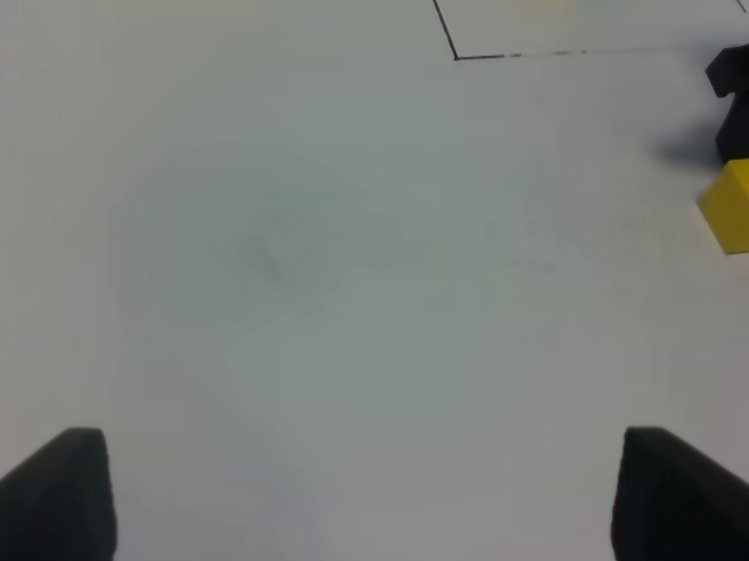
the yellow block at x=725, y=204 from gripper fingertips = 15 in
